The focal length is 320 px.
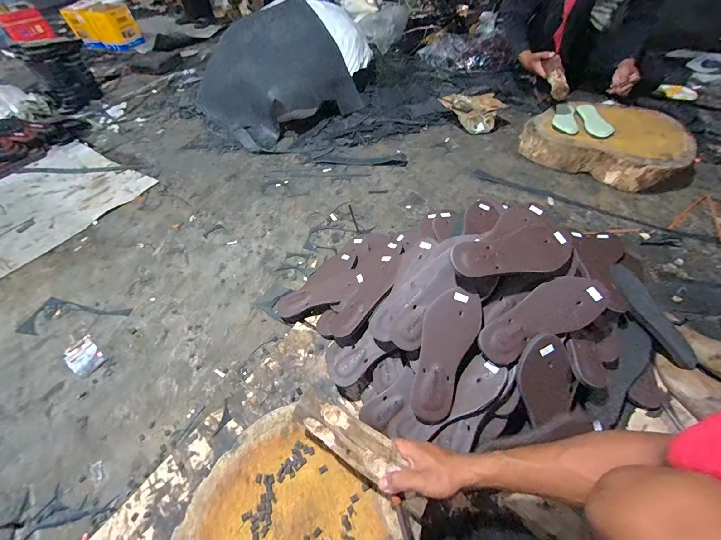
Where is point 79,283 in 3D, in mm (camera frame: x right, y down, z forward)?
(-827, 39, 938)

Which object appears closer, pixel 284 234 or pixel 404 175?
pixel 284 234

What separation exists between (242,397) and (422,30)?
212.6 cm

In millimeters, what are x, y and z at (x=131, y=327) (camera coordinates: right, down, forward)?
(-600, 151, 833)

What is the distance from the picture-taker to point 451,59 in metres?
1.676

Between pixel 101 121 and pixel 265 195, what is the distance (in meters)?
1.123

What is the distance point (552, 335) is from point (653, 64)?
1911mm

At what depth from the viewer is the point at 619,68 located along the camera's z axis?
1212mm

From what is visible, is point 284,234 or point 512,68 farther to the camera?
point 512,68

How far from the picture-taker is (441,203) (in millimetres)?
1067

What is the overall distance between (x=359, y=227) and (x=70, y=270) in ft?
2.954

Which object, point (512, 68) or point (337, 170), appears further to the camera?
point (512, 68)

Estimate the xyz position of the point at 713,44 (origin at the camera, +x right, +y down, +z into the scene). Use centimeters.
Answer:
(199.2, -127.5, 178.8)

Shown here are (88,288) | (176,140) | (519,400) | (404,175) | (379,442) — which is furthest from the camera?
(176,140)

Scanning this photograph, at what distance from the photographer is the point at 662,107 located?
123.8 cm

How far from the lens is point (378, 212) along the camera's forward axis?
1.072 m

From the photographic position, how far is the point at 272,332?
0.809m

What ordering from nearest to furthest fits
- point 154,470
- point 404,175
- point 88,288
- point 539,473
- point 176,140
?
point 539,473, point 154,470, point 88,288, point 404,175, point 176,140

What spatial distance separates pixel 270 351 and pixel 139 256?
1.888 feet

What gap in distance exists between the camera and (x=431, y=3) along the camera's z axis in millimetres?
2192

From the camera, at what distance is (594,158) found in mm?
1054

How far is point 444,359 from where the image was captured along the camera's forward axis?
578mm

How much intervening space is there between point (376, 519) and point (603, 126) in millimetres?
1438
